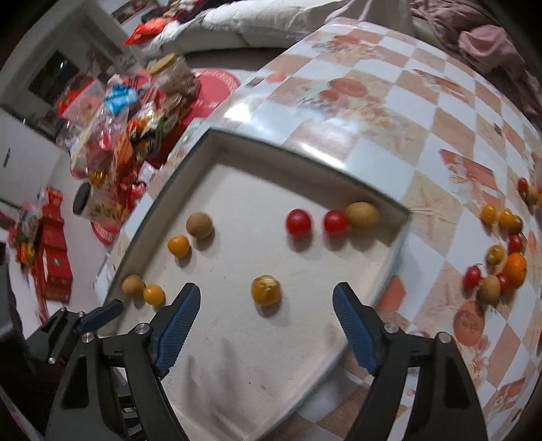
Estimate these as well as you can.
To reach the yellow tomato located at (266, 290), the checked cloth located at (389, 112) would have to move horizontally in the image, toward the left.
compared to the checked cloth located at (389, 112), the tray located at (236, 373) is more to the left in this shot.
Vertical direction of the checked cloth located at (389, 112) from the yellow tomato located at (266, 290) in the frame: up
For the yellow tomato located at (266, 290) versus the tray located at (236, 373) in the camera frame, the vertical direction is up.
